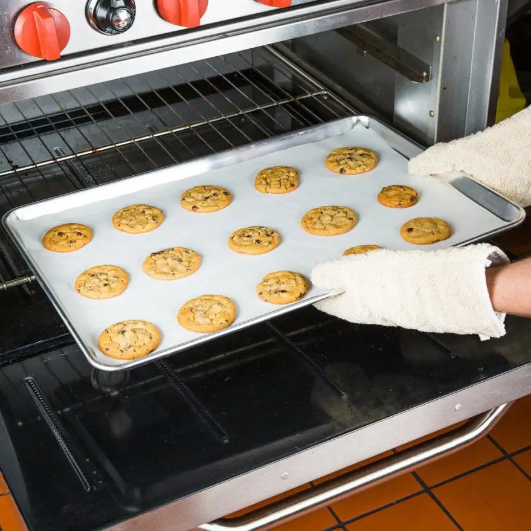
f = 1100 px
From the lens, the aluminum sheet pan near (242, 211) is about 1.54 meters away.
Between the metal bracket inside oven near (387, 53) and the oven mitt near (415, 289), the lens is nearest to the oven mitt.
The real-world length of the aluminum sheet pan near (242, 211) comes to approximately 0.65 meters.
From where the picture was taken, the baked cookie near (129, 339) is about 1.30 meters away.
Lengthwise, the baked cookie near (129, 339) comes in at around 0.07 meters.
